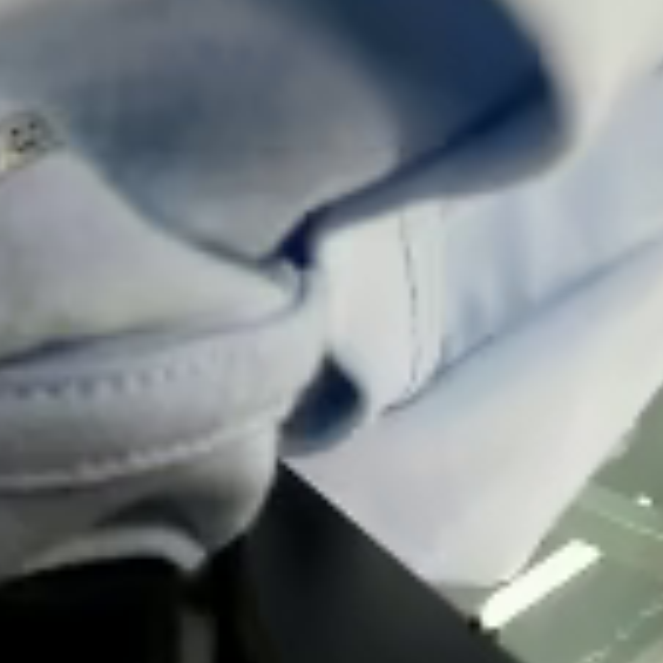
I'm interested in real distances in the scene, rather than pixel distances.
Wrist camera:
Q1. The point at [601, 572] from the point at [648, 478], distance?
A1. 24 millimeters.

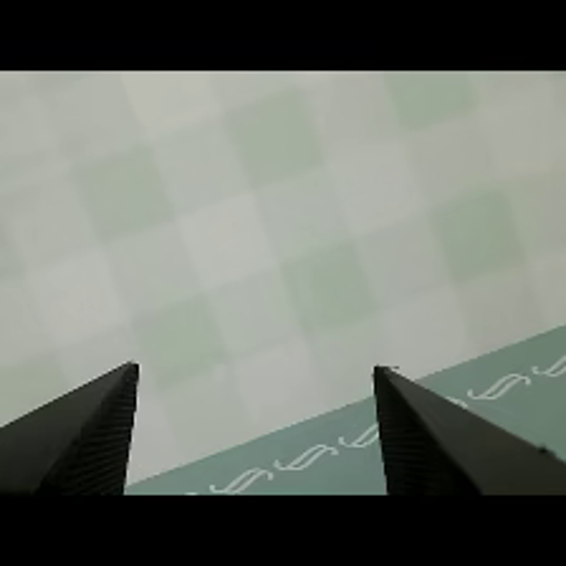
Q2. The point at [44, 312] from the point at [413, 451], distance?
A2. 235 millimeters.

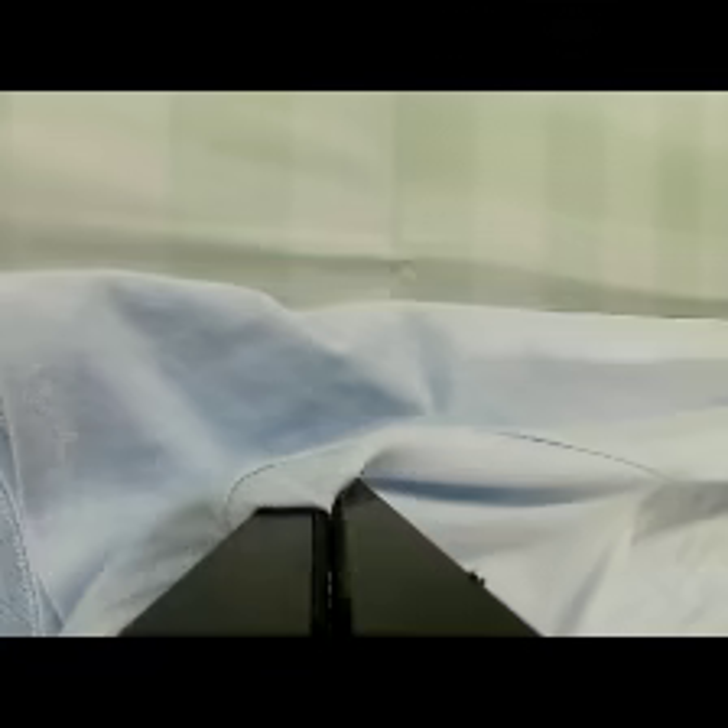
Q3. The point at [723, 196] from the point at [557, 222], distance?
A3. 126 millimeters.

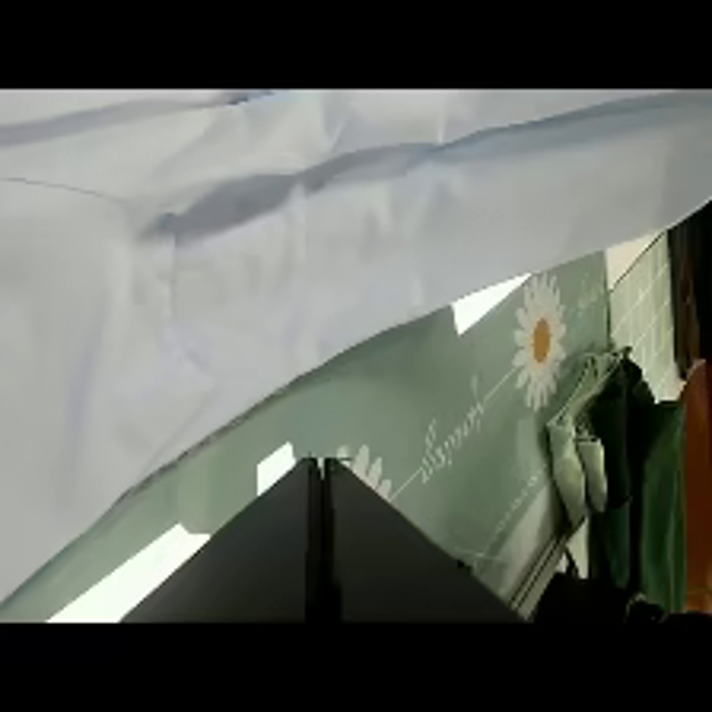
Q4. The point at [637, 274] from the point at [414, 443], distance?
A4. 510 millimeters.

